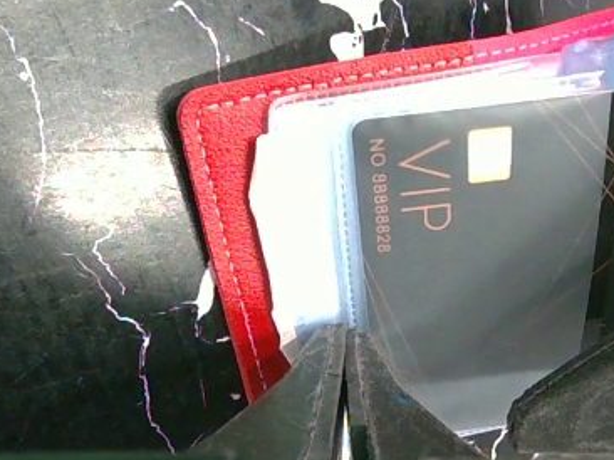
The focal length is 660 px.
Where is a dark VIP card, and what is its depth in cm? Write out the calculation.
Location: (485, 203)
Opposite edges: (361, 250), (612, 231)
Apparent span = sqrt((612 - 361)**2 + (250 - 231)**2) = 252 px
Actual span ~ 5.5 cm
Depth = focal length * actual span / apparent span = 660 * 5.5 / 252 = 14.4 cm
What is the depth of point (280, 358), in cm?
14.4
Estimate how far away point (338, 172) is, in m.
0.130
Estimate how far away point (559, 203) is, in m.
0.138
